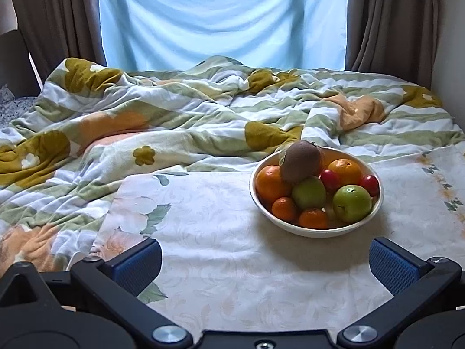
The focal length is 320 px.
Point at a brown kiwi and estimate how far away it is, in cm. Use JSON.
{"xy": [300, 162], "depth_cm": 42.7}
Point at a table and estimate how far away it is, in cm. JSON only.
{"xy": [222, 255], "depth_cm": 40.3}
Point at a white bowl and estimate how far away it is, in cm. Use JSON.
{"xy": [369, 214], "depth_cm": 41.0}
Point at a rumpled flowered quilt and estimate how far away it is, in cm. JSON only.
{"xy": [135, 134], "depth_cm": 92.1}
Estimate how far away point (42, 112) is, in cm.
96.8
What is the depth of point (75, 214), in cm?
71.6
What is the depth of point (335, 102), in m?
1.06
